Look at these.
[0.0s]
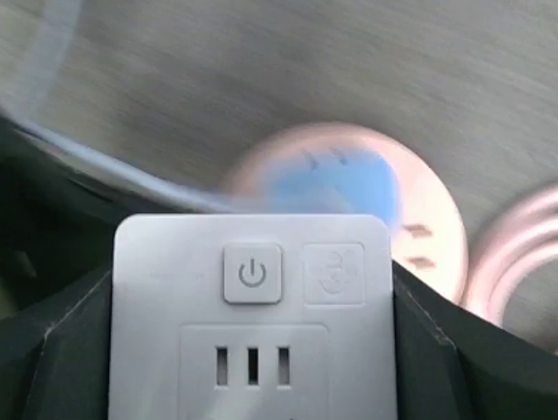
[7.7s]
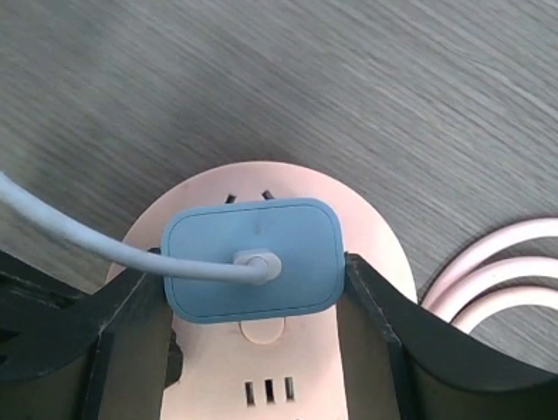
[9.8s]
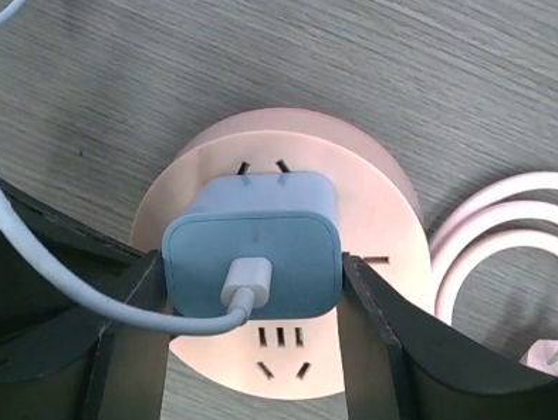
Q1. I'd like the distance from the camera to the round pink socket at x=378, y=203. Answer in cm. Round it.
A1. 17

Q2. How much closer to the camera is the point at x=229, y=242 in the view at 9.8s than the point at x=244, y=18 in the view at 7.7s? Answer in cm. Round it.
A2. 7

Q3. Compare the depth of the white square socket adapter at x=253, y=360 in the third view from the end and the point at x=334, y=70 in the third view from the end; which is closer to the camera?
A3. white square socket adapter at x=253, y=360 in the third view from the end

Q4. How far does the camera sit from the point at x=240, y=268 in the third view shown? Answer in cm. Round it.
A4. 13

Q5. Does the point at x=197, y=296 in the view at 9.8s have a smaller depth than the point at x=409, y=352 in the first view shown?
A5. No.

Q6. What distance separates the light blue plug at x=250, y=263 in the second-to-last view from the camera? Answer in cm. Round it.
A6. 13

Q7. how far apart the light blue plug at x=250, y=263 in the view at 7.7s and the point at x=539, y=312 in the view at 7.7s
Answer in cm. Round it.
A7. 14

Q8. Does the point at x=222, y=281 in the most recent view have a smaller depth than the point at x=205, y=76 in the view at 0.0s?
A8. Yes.

